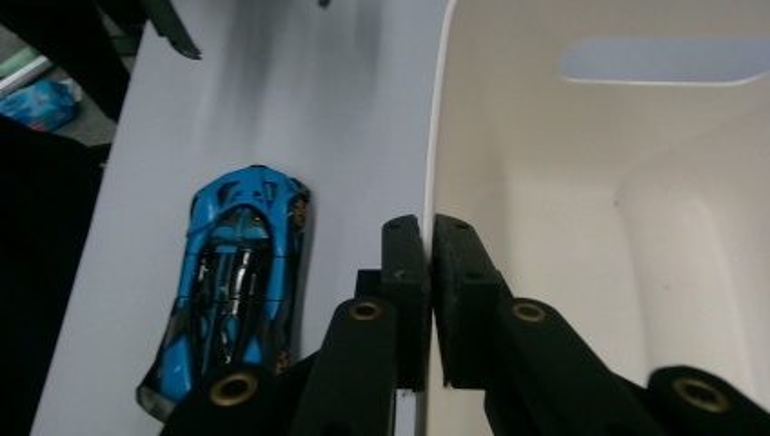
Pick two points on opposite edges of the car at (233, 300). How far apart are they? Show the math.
True span ≈ 6.8 cm
Opposite edges: (179, 284), (294, 318)
Apparent span = sqrt((294 - 179)^2 + (318 - 284)^2) = 120 px
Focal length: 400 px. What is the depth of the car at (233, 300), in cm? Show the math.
Distance = focal length * true span / apparent span = 400 * 6.8 / 120 = 22.7 cm
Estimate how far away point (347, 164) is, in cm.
26.8
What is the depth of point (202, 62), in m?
0.31
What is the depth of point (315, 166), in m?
0.27
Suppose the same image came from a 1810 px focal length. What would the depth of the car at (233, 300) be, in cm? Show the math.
Distance = focal length * true span / apparent span = 1810 * 6.8 / 120 = 102.6 cm
